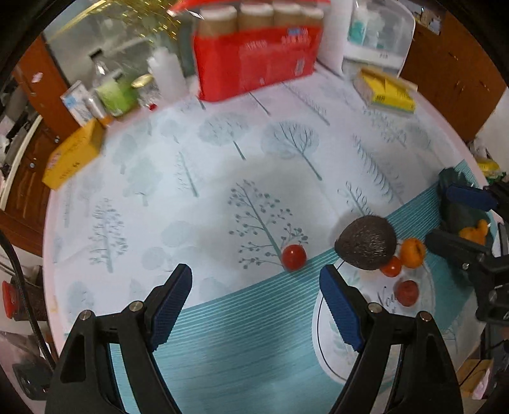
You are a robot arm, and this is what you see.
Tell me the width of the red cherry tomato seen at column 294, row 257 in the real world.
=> From the image, the width of the red cherry tomato seen at column 294, row 257 is estimated at 0.027m.
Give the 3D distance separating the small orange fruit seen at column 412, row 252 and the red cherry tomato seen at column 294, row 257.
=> Taking depth into account, the small orange fruit seen at column 412, row 252 and the red cherry tomato seen at column 294, row 257 are 0.155m apart.
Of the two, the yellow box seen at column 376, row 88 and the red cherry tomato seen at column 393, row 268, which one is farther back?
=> Between the yellow box seen at column 376, row 88 and the red cherry tomato seen at column 393, row 268, the one lying at greater depth is the yellow box.
